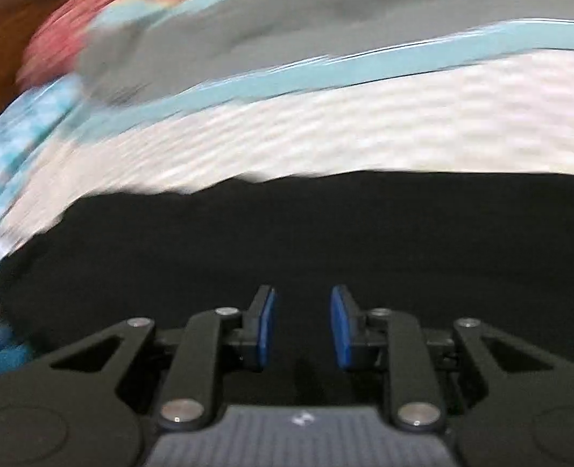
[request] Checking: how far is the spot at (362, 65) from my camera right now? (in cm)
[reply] 50.0 centimetres.
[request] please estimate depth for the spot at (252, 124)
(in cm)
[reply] 51.3 centimetres from the camera.
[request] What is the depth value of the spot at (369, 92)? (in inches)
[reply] Roughly 18.1 inches.
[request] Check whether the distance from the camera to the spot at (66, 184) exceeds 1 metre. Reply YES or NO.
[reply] NO
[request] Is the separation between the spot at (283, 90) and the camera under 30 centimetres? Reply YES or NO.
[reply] NO
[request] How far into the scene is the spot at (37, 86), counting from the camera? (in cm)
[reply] Close to 80.3 centimetres.
